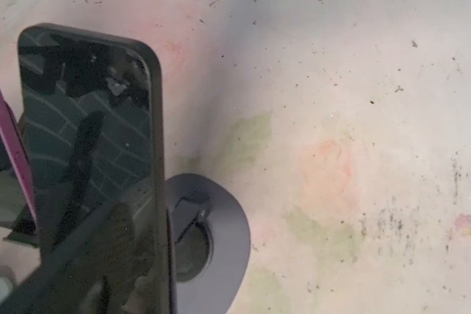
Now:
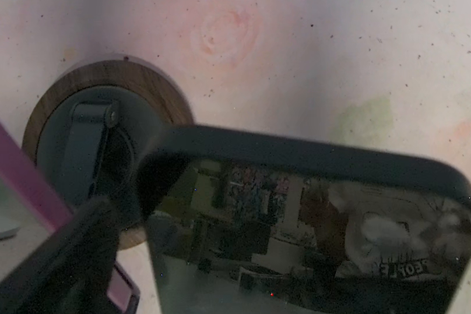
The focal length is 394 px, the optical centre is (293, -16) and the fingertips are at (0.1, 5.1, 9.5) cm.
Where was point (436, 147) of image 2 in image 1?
[302, 159]
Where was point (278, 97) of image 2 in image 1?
[191, 108]
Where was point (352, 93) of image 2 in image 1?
[244, 109]
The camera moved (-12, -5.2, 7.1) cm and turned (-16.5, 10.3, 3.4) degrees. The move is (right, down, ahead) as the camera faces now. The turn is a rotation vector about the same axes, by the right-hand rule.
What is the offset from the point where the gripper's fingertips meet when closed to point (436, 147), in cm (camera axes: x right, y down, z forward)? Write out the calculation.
Same point in image 1: (302, 159)
Lens distortion: small
Corrected for the turn = (302, 159) rotated by (16.5, -10.3, -3.4) degrees = (239, 38)
Shift in x = 239 − 436 = -197 px
Pixels from centre = 239 − 293 = -54 px
Depth = (focal length × move right − pixels from centre × move ahead) / shift = (394 × (-12) − (-54) × 7.1) / (-197) = (-4728 − (-383.4)) / (-197) = -4344.6 / (-197) = 22.1 cm
Right of the camera ≈ 8.0 cm
Down from the camera ≈ 8.5 cm
Offset = (right, down, depth) − fingertips = (8.0, 8.5, 22.1) − (0.1, 5.1, 9.5) = (7.9, 3.4, 12.6) cm
Is that point where the fingertips would close? no
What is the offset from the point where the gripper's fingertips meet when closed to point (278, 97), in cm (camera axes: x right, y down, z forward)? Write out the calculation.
Same point in image 1: (191, 108)
Lens distortion: small
Corrected for the turn = (191, 108) rotated by (16.5, -10.3, -3.4) degrees = (122, 2)
Shift in x = 122 − 278 = -156 px
Pixels from centre = 122 − 293 = -171 px
Depth = (focal length × move right − pixels from centre × move ahead) / shift = (394 × (-12) − (-171) × 7.1) / (-156) = (-4728 − (-1214.1)) / (-156) = -3513.9 / (-156) = 22.5 cm
Right of the camera ≈ -0.8 cm
Down from the camera ≈ 6.0 cm
Offset = (right, down, depth) − fingertips = (-0.8, 6.0, 22.5) − (0.1, 5.1, 9.5) = (-0.9, 0.9, 13.0) cm
Is that point where the fingertips would close? no
